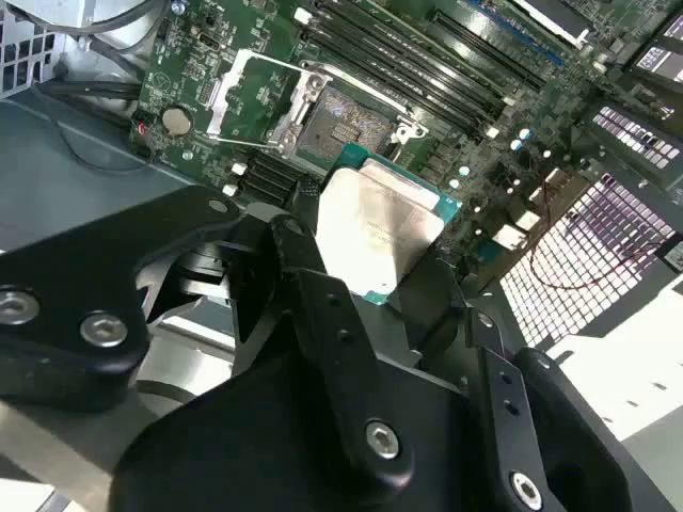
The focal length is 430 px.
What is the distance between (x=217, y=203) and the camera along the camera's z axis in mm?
104

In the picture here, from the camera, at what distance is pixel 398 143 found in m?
0.32

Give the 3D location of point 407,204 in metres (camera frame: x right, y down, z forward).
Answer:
(0.023, -0.017, 0.143)

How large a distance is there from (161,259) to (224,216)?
0.02m

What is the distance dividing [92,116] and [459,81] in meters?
0.28

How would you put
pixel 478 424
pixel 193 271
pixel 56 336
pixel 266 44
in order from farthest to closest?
pixel 266 44
pixel 193 271
pixel 478 424
pixel 56 336

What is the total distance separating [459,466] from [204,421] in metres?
0.04

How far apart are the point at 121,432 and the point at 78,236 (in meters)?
0.04

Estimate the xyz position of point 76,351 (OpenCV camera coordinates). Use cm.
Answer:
(-3.4, 1.3, 5.5)

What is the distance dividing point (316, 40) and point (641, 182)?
22.3cm

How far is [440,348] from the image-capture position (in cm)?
11.7

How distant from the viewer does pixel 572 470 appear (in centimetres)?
9.0

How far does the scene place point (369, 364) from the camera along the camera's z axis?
0.07m

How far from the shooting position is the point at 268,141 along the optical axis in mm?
316

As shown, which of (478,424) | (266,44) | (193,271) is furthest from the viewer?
(266,44)

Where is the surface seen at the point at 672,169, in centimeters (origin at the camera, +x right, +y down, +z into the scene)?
(17.7, -4.5, 22.3)

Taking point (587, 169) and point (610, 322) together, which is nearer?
point (610, 322)

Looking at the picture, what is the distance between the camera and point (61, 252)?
0.07 metres

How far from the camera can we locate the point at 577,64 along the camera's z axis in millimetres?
226

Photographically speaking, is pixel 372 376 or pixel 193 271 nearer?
pixel 372 376

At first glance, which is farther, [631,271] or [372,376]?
[631,271]

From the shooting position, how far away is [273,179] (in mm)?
336

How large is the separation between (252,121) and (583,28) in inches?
8.37
